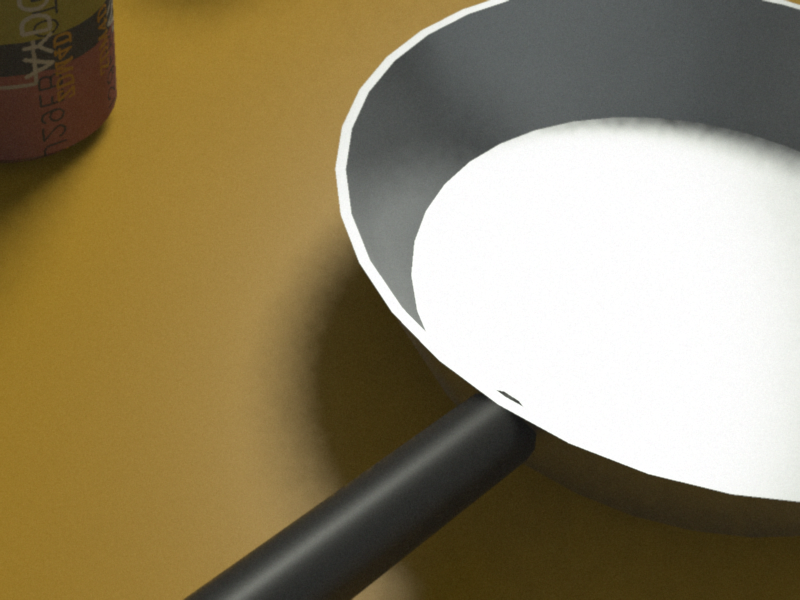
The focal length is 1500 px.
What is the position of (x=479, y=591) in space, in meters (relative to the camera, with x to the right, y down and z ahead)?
(0.021, 0.077, 0.397)

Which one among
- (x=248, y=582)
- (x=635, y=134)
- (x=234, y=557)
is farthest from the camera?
(x=635, y=134)

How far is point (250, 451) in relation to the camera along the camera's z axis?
0.424m

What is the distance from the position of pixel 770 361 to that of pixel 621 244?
6.5 centimetres

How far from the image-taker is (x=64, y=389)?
434 millimetres

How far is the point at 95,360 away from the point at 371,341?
3.27 inches

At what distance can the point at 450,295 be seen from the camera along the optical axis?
473 millimetres

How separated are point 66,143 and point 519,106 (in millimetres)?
158

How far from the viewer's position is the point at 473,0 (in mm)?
607

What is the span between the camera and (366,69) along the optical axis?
0.565 meters

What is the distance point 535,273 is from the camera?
48.4 centimetres

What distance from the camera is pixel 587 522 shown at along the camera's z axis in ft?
1.368

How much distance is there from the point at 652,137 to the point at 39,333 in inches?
9.08

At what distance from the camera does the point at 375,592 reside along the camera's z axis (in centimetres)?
39.3

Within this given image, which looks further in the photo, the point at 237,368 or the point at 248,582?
the point at 237,368

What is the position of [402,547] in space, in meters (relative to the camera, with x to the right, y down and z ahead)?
(0.001, 0.057, 0.348)

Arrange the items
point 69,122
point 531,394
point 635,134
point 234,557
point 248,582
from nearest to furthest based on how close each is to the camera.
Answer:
point 248,582
point 234,557
point 531,394
point 69,122
point 635,134

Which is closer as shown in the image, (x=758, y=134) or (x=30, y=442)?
(x=30, y=442)

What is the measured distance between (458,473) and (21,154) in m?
0.213

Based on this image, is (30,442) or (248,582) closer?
(248,582)

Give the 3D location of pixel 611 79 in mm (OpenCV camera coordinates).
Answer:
(77, -80, 547)

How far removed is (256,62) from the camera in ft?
1.841

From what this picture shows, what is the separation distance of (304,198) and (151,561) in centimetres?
15.6
